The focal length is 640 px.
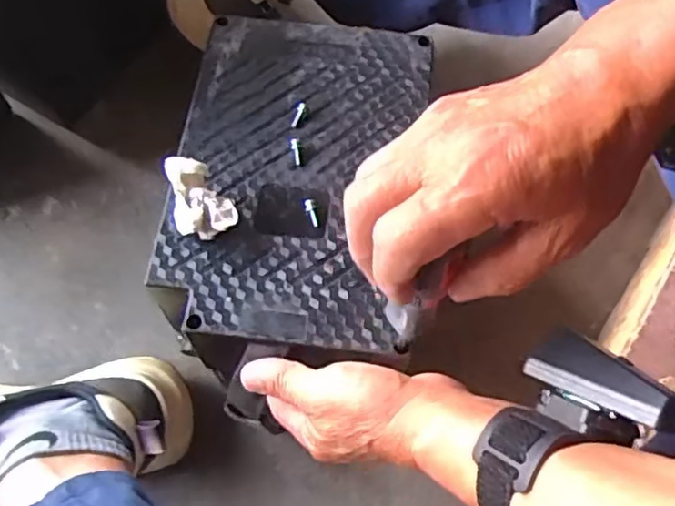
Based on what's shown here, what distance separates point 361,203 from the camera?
279mm

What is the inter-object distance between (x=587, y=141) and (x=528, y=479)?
0.143 m

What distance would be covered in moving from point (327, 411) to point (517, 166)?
0.177 m

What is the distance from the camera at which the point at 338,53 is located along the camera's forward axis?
49.3 cm

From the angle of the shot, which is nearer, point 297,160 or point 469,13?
point 297,160

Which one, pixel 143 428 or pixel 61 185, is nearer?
pixel 143 428

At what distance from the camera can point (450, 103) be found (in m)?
0.283

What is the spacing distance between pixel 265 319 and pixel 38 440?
158 mm

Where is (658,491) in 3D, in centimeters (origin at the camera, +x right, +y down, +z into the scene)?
(12.1, 9.0, 24.1)

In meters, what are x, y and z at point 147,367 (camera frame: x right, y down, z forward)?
(-0.151, 0.091, 0.509)

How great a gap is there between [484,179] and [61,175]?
0.499 m

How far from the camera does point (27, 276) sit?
56.9 centimetres

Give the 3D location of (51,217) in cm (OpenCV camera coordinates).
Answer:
(-26.8, -3.4, 60.2)

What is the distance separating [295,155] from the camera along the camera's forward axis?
453mm

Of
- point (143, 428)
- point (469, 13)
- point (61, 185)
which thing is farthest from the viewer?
point (61, 185)

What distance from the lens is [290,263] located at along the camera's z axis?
424mm

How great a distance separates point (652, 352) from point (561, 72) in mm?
265

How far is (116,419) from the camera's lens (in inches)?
17.11

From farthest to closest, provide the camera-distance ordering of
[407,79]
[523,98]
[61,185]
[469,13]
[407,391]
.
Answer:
1. [61,185]
2. [469,13]
3. [407,79]
4. [407,391]
5. [523,98]

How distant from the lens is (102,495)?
1.177ft

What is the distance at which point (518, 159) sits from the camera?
0.248 m

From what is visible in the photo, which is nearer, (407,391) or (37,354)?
(407,391)

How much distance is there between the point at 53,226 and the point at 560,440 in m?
0.492
